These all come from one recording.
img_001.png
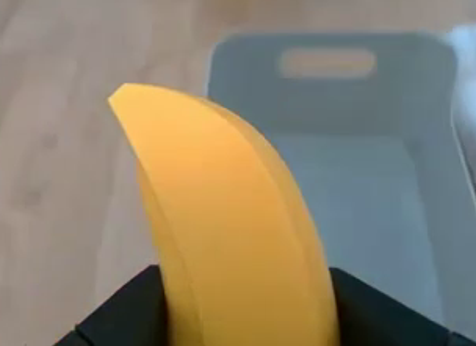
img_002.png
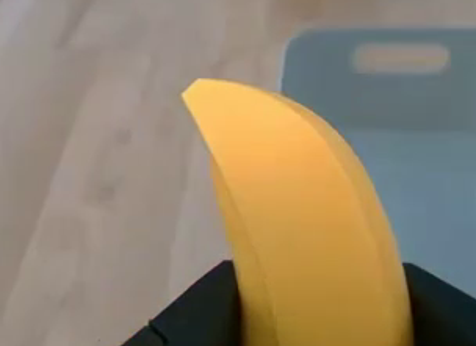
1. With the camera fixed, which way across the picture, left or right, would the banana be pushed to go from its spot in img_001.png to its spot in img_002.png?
Right.
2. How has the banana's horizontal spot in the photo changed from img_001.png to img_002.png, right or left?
Right.
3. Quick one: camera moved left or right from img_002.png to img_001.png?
Right.
